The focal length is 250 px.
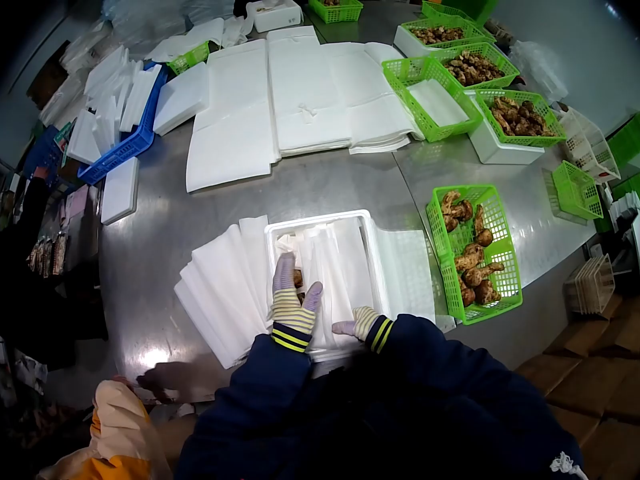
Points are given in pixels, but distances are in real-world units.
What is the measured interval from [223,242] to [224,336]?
0.23 m

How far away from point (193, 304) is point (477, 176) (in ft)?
3.07

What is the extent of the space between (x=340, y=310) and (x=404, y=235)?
0.967 feet

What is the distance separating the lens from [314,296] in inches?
15.72

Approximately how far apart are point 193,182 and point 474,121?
0.91m

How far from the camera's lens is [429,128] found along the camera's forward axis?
641mm

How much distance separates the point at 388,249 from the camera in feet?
2.00

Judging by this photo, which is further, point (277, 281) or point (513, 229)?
point (513, 229)

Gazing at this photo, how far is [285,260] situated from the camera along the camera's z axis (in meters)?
0.40

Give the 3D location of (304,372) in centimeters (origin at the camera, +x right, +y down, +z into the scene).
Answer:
(-2.6, 20.1, 33.8)

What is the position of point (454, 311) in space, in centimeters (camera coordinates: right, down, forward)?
(33.8, 17.7, 53.6)

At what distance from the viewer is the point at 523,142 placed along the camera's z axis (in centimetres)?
53.2

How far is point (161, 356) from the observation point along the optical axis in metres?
0.54

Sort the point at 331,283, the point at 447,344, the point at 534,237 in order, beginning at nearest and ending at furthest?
the point at 447,344 < the point at 331,283 < the point at 534,237

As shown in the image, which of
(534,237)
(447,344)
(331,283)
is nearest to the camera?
(447,344)

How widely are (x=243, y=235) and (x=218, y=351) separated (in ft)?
0.97

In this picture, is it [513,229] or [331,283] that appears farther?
[513,229]

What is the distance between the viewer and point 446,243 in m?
0.53

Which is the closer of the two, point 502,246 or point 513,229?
point 502,246

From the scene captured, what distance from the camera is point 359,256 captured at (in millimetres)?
502

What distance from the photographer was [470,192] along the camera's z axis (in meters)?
0.57

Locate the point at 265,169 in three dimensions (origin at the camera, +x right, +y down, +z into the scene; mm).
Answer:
(-152, -195, 651)

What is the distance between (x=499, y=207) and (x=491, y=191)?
0.192 ft
